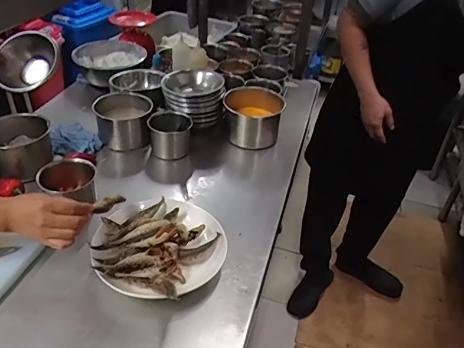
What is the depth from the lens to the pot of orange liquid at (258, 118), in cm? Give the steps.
Opposite edges: (254, 86), (254, 150)
True span parallel to the image plane ≈ 18.5 cm
Span in the image = 150 - 86 = 64 px
Focal length ≈ 430 px
Depth = focal length × true span / span in the image = 430 × 18.5 / 64 = 124.3 cm
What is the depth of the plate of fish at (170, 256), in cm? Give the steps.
Opposite edges: (89, 247), (227, 247)
True span parallel to the image plane ≈ 27.0 cm
Span in the image = 227 - 89 = 138 px
Depth = focal length × true span / span in the image = 430 × 27.0 / 138 = 84.1 cm
